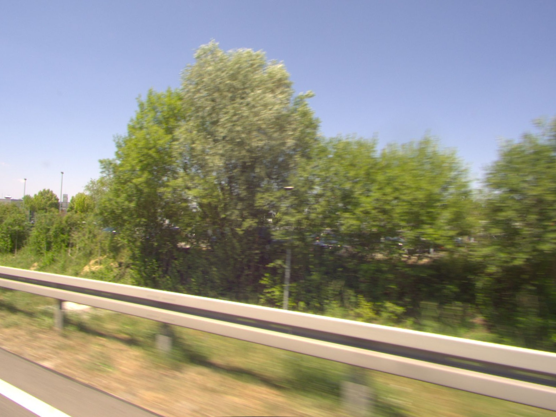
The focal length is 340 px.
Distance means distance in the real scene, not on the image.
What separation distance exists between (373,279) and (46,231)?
2312 centimetres

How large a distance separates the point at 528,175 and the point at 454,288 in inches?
189

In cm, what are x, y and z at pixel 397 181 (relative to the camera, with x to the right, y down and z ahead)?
(425, -92, 1255)

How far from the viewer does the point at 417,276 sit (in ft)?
46.3

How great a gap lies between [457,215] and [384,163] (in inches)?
120

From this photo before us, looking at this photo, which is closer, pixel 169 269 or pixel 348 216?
pixel 348 216

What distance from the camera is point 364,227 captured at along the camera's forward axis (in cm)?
1383

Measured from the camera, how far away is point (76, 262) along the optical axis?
21.8 meters

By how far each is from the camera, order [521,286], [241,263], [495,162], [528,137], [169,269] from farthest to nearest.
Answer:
[169,269]
[241,263]
[521,286]
[495,162]
[528,137]

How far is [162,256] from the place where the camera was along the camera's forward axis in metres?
21.2

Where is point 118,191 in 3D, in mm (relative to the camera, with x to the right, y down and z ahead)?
(-7818, -799, 16226)

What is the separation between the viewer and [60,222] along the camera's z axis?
23620mm

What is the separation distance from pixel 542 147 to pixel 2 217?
3488cm

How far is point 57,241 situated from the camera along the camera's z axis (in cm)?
2330

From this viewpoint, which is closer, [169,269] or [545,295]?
[545,295]

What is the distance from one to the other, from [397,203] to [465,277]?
3.82 meters

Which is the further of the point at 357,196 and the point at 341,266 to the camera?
the point at 341,266

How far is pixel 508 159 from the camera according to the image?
11159 millimetres

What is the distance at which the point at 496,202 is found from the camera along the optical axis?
1007 centimetres

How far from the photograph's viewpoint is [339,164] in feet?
41.5

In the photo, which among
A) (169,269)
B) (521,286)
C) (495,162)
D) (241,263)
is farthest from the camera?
(169,269)

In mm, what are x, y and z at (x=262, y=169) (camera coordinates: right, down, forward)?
(-634, -1472, 13530)

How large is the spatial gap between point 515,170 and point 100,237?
899 inches
